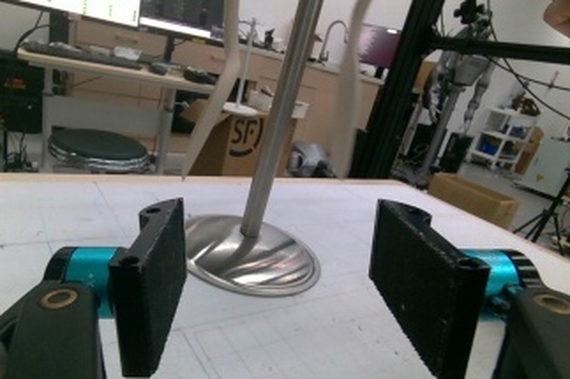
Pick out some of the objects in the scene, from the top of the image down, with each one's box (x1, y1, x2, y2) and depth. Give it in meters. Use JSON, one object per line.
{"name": "silver metal stand", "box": [185, 0, 323, 296], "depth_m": 0.348}
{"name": "humanoid robot", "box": [394, 2, 494, 187], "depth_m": 3.133}
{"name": "computer monitor", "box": [358, 25, 401, 78], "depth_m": 3.458}
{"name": "black keyboard", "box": [21, 41, 143, 71], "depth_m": 1.469}
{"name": "wooden desk", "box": [18, 49, 214, 175], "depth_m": 1.752}
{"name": "cardboard box", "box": [180, 100, 296, 176], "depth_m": 1.869}
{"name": "black round stool", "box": [48, 129, 150, 173], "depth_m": 1.227}
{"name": "cardboard box", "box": [429, 173, 519, 229], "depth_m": 1.972}

